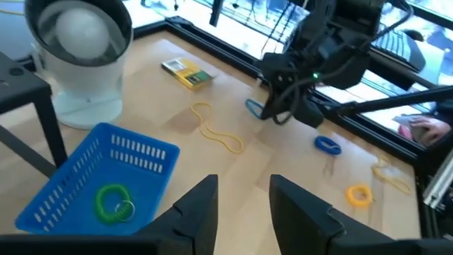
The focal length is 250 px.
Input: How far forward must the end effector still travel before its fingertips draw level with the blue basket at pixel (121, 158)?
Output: Approx. 22.8 centimeters.
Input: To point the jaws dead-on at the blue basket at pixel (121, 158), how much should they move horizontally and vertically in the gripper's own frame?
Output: 14.9 centimeters left, 8.6 centimeters down.
